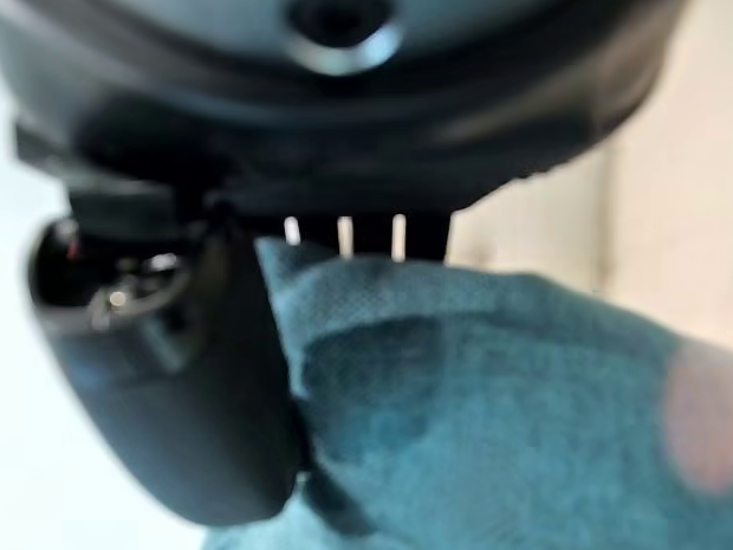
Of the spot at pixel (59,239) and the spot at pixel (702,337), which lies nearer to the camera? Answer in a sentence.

The spot at pixel (59,239) is the nearer one.

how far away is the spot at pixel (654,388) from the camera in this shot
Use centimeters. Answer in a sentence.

It's about 8.5cm away.

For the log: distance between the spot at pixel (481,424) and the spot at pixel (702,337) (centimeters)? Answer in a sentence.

It comes to 38.6cm.

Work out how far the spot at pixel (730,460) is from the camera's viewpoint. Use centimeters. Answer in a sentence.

Its depth is about 8.0cm.

